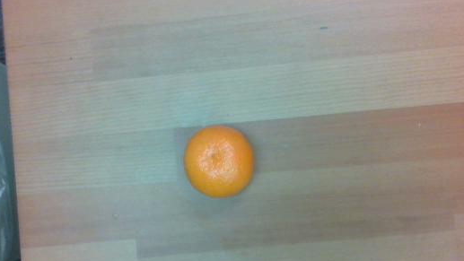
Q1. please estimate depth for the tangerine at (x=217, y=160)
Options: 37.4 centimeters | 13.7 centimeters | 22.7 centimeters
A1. 37.4 centimeters

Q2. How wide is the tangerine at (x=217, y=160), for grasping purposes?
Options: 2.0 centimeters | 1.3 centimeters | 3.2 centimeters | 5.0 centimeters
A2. 5.0 centimeters

